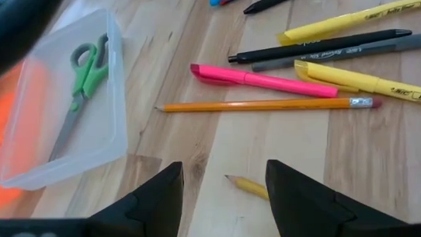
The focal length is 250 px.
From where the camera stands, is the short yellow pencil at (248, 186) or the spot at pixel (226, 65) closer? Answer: the short yellow pencil at (248, 186)
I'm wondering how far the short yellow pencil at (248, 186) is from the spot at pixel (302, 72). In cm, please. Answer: 10.5 cm
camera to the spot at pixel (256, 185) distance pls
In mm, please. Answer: 182 mm
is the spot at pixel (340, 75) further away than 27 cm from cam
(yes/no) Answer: no
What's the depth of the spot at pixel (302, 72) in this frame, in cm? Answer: 21.2 cm
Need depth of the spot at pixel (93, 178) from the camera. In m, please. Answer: 0.240 m
